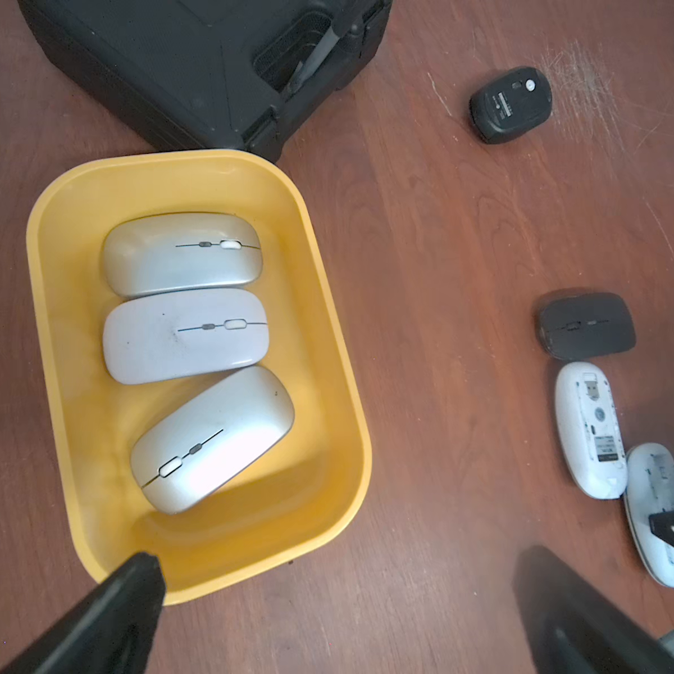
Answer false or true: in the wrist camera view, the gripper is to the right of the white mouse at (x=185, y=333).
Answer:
True.
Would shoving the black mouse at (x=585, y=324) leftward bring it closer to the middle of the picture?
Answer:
Yes.
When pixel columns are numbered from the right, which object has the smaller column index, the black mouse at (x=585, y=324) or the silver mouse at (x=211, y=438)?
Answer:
The black mouse.
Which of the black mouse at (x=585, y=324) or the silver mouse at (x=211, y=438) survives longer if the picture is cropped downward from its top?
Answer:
The silver mouse.
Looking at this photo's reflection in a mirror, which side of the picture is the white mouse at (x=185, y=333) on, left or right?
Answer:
Right.
